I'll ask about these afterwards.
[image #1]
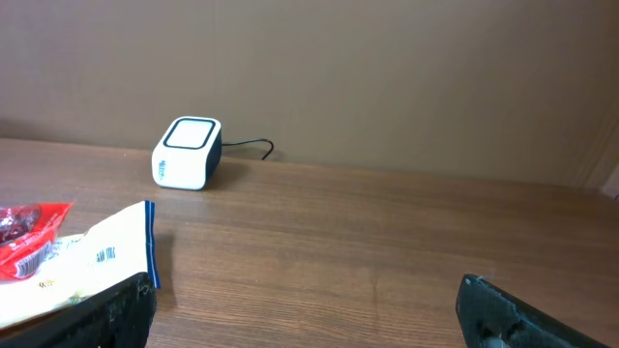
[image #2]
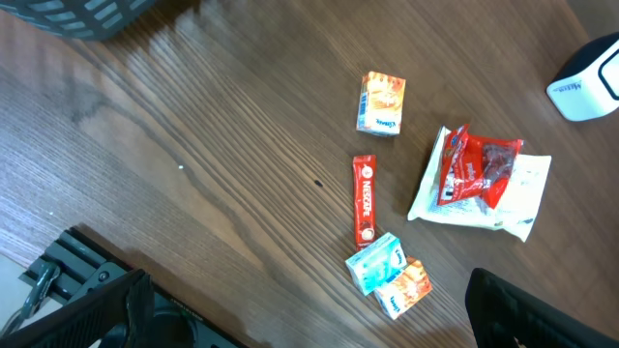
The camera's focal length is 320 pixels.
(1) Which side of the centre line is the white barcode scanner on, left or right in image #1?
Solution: Left
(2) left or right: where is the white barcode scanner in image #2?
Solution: Right
